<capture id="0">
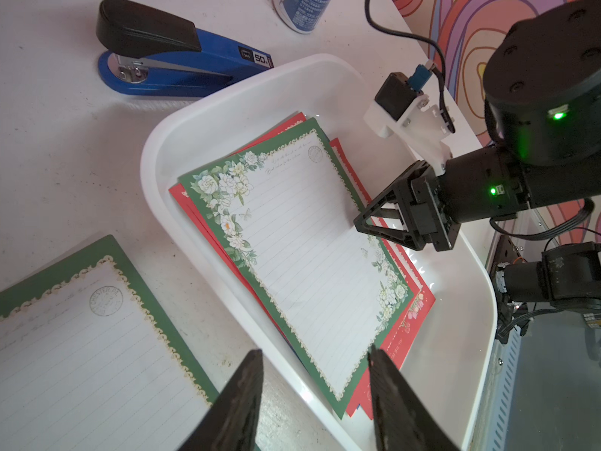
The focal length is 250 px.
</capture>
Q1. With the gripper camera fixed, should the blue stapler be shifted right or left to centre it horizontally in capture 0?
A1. right

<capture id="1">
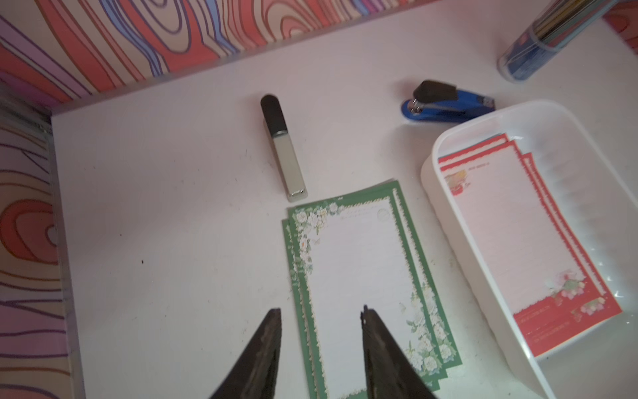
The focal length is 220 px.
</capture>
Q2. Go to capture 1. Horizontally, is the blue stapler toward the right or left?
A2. right

